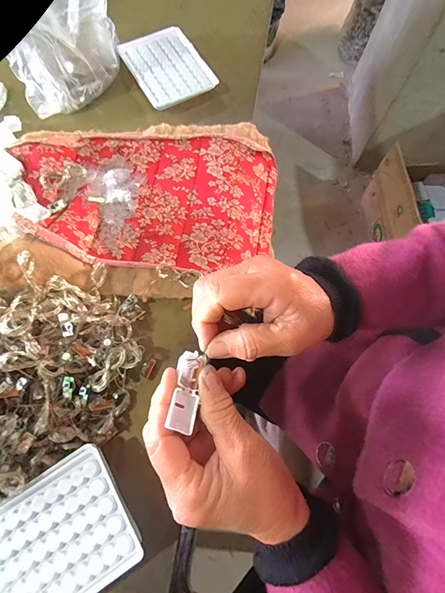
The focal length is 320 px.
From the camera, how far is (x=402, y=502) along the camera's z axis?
227 mm

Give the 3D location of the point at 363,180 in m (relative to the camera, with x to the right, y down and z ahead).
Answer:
(0.540, -0.446, 1.232)

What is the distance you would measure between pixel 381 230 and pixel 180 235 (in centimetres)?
89.3

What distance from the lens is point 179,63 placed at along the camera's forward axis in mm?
454

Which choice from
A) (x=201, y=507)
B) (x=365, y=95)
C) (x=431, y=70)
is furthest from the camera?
(x=365, y=95)

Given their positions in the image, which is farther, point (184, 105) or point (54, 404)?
point (184, 105)

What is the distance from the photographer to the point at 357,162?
4.124 feet

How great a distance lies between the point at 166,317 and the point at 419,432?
25.1 cm

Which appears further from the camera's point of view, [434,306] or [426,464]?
[434,306]

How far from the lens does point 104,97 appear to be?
17.97 inches

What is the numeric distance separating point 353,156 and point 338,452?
1.22 meters

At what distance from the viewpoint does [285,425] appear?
17.80 inches

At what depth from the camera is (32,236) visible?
316mm

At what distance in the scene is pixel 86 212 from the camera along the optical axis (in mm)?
367

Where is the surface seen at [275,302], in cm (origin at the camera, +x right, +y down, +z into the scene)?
(3.8, 0.4, 22.9)

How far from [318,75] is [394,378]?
163.0cm

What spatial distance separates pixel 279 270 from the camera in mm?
231

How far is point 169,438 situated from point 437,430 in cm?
19.9

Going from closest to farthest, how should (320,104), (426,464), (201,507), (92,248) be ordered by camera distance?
(201,507)
(426,464)
(92,248)
(320,104)

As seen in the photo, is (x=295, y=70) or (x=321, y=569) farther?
(x=295, y=70)

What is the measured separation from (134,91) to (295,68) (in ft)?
4.47

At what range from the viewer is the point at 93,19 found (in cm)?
37.4

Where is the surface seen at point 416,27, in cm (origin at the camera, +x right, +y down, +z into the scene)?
(56.7, -78.7, 94.0)
